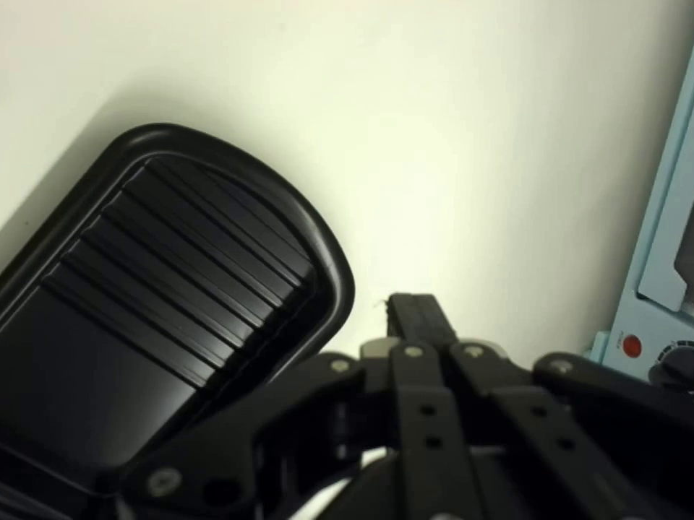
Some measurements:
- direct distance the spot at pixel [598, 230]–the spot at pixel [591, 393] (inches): 10.7
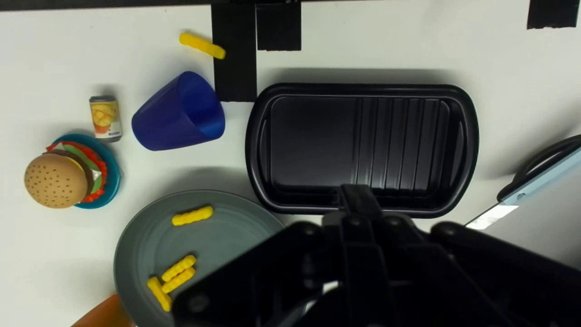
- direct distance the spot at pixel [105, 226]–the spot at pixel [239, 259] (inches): 16.8
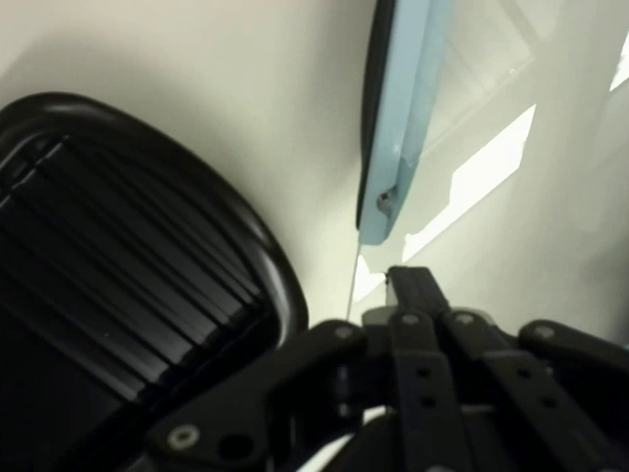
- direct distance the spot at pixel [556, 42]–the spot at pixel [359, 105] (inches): 3.4
